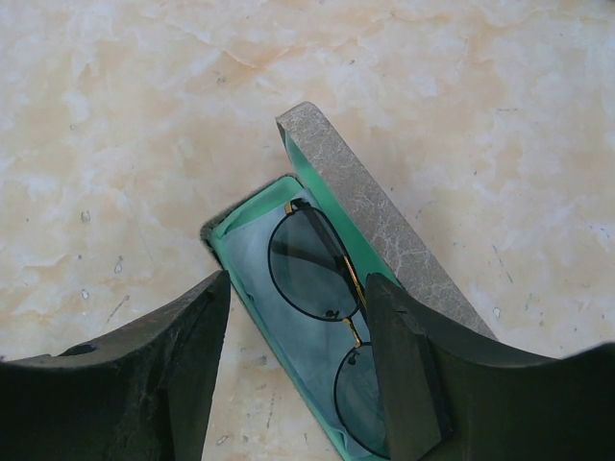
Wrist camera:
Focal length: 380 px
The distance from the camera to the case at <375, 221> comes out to 14.0 cm.
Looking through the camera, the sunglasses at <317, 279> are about 20.4 cm away.
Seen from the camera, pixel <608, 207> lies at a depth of 22.5 cm.
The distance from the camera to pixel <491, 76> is 24.4 cm.
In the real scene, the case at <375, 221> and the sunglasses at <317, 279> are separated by 7.3 cm, point to point.
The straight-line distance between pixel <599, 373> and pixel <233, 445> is 20.4 cm.
